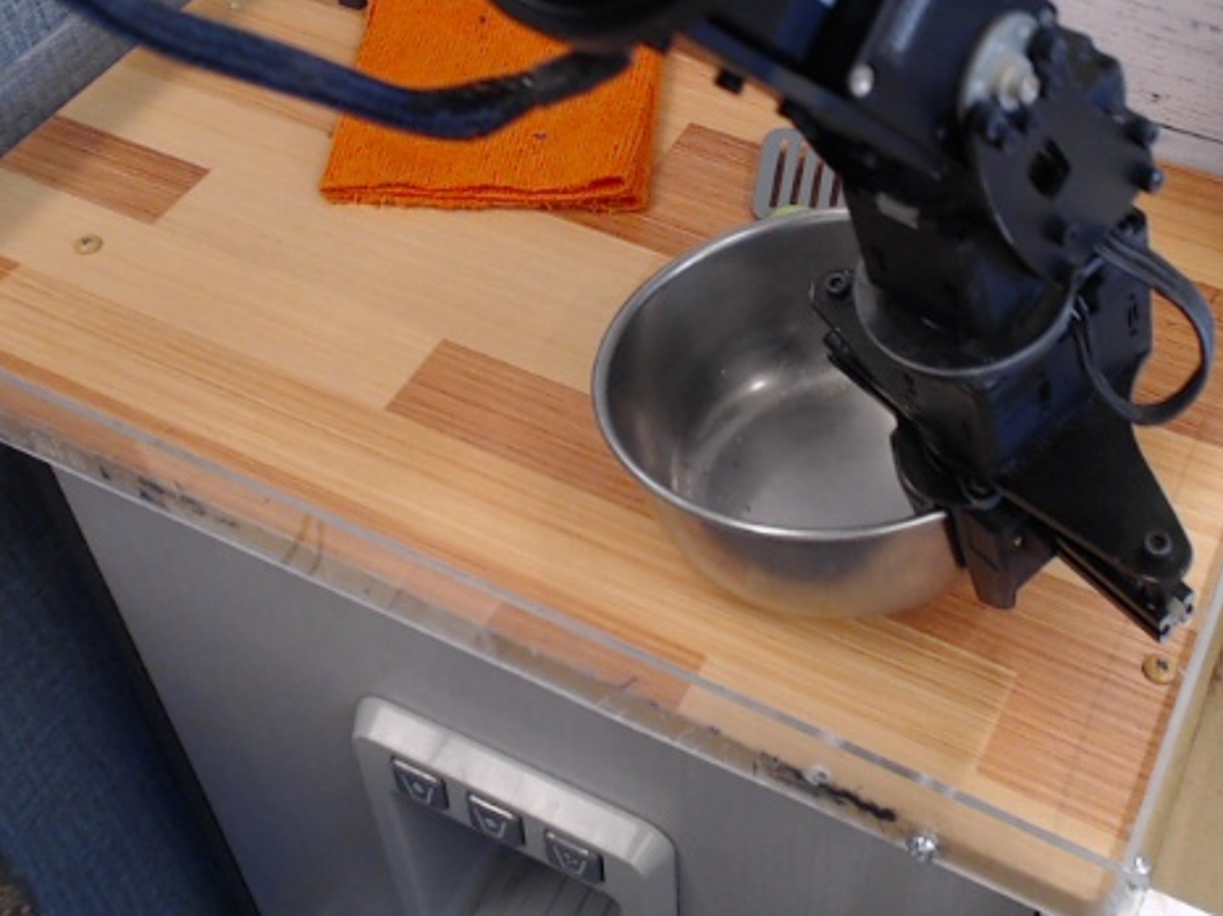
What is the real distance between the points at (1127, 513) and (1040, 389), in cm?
2.9
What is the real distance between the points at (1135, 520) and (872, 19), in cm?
13.8
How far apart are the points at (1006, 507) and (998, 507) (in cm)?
0.2
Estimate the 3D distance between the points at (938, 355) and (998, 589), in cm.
9.2
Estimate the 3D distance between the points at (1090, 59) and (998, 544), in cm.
10.8
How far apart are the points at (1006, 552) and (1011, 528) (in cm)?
0.6
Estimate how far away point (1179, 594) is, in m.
0.311
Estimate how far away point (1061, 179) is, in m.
0.256
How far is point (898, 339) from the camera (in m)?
0.285
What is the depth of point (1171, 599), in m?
0.311
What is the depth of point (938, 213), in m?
0.257
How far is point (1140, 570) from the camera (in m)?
0.297
